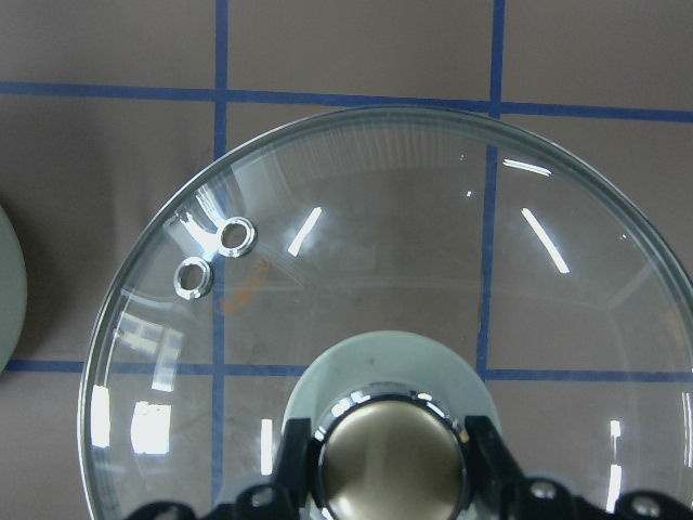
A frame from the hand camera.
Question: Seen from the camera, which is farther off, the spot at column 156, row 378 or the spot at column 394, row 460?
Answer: the spot at column 156, row 378

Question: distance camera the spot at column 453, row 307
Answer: 0.448 metres

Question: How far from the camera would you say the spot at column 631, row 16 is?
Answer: 0.436 metres

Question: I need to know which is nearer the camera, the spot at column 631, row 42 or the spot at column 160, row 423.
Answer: the spot at column 160, row 423

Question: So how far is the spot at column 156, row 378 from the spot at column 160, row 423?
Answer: 0.023 metres

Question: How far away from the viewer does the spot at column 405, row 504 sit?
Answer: 0.134 metres

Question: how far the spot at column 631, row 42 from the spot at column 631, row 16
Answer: 0.022 metres

